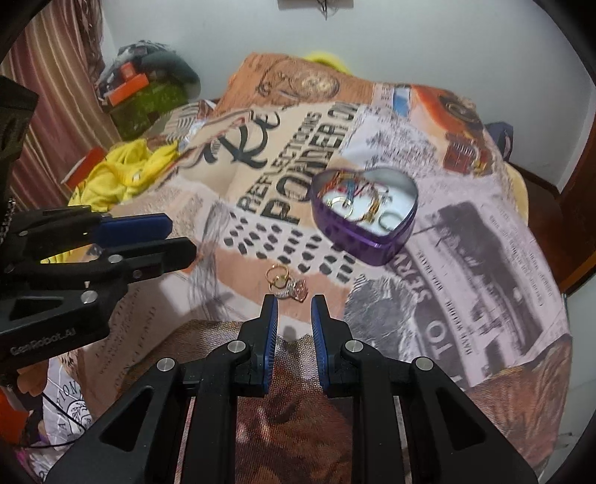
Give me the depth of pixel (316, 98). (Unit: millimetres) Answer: around 471 millimetres
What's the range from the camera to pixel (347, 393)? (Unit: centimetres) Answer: around 6.8 centimetres
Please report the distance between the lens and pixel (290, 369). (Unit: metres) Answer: around 0.136 metres
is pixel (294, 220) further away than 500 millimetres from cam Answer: no
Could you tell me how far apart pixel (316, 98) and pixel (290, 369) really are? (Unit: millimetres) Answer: around 556 millimetres
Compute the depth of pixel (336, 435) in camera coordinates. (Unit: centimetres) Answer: around 10.2 centimetres
